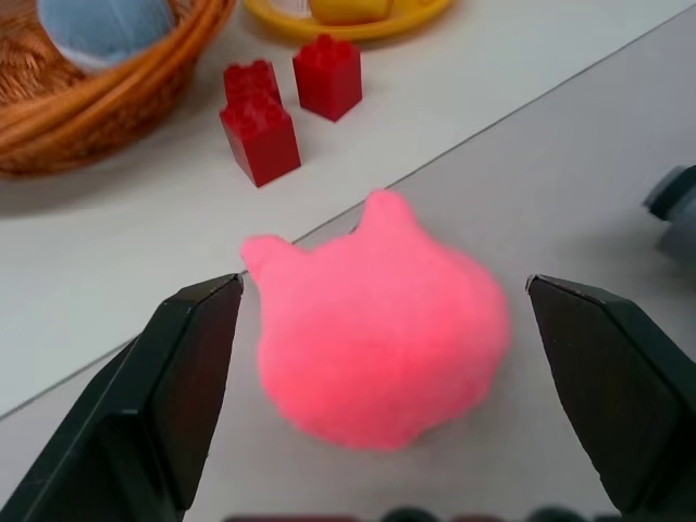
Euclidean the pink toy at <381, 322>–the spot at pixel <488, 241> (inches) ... 3.9
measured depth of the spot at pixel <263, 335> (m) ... 0.150
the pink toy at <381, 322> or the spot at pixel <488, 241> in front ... pink toy at <381, 322>
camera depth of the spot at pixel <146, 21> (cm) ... 26.4
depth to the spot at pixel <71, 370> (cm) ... 19.1
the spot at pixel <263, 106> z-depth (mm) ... 232
